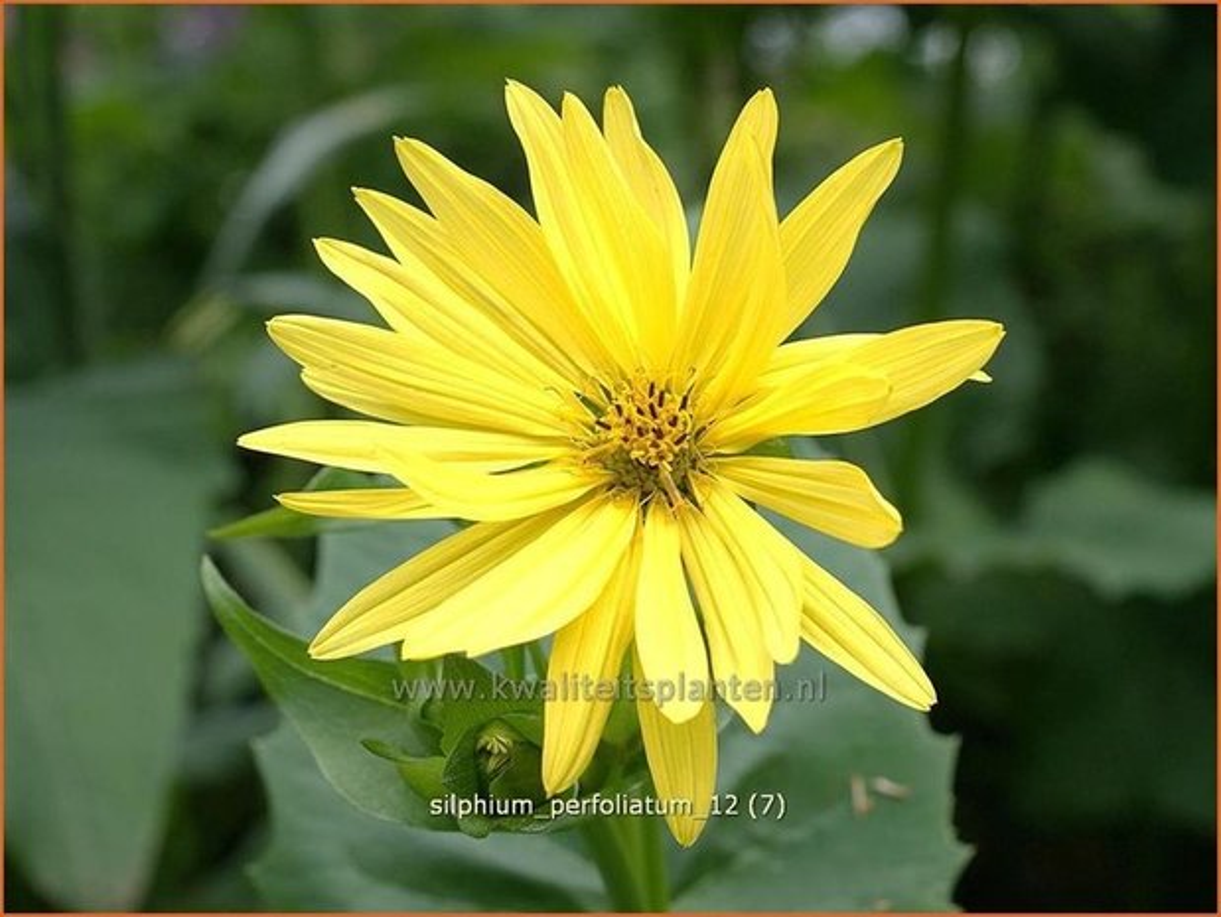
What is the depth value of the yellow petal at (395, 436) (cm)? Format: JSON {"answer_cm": 23.0}
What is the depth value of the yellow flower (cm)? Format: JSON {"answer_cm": 24.4}
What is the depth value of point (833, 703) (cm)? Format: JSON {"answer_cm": 28.7}
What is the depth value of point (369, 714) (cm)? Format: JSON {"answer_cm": 24.3}
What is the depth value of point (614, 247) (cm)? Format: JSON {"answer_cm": 23.5}
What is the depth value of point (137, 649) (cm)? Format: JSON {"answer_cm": 36.4}
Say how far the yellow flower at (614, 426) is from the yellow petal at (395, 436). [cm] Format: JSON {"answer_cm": 2.5}
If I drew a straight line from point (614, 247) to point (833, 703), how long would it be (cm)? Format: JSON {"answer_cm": 7.6}
